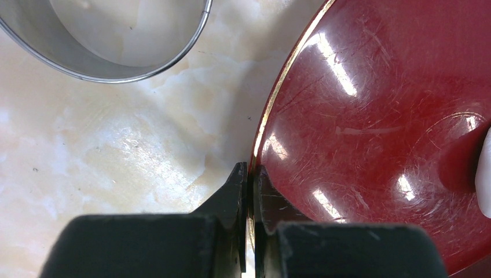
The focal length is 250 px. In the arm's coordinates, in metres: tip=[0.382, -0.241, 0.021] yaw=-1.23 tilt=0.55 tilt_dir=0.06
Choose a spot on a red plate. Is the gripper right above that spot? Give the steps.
Red plate: pixel (376, 124)
Going straight down, the gripper lands at: (249, 170)
Offset right in the picture: about 0.079 m
Offset up in the picture: about 0.026 m
Picture right, in the arm's axes = (cos(yaw), sin(yaw)) = (cos(-1.23), sin(-1.23)) = (0.334, -0.942)
Picture up, in the arm's axes = (-sin(yaw), cos(yaw)) = (0.942, 0.334)
Move = offset right * picture right + offset up * picture up = 0.079 * (0.334, -0.942) + 0.026 * (0.942, 0.334) = (0.051, -0.066) m
New position = tip + move = (0.382, -0.241) + (0.051, -0.066) = (0.433, -0.307) m
Length of the move = sqrt(0.051^2 + (-0.066)^2) = 0.083 m
Lined up (within 0.02 m)? 0.083 >= 0.02, so no
